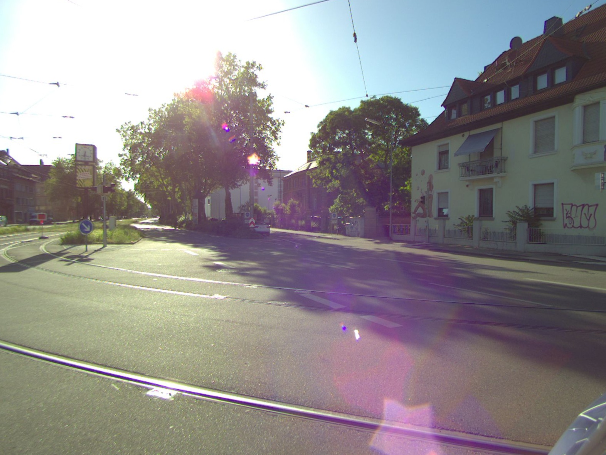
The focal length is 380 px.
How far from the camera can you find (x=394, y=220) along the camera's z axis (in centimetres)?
3385

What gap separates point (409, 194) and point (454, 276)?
1110 inches

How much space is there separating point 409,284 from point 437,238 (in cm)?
1783

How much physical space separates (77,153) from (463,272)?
20281 millimetres

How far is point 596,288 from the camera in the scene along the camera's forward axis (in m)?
8.76

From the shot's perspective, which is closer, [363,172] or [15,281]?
[15,281]

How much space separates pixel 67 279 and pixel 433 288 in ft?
26.4

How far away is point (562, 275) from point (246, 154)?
28.8 m

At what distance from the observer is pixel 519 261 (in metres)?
14.9

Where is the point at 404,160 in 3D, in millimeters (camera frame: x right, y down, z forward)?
(9380, -5964, 35783)

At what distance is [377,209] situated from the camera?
33125mm

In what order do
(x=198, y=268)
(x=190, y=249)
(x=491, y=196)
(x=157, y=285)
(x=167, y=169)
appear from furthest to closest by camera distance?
(x=167, y=169), (x=491, y=196), (x=190, y=249), (x=198, y=268), (x=157, y=285)

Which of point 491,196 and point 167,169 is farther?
point 167,169

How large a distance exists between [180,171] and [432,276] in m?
46.0

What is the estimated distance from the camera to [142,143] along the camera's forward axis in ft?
225

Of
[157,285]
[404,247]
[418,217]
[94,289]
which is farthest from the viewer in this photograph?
[418,217]

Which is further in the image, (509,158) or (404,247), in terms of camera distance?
(509,158)

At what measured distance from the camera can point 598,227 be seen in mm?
18359

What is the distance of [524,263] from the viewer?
13906mm

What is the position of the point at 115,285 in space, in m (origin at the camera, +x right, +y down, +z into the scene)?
(-3.94, 1.17, 7.84)

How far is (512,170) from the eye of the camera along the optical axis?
22.5 metres

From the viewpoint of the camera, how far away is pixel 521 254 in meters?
17.3

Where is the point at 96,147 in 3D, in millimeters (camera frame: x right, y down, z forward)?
(-12082, -4517, 21823)
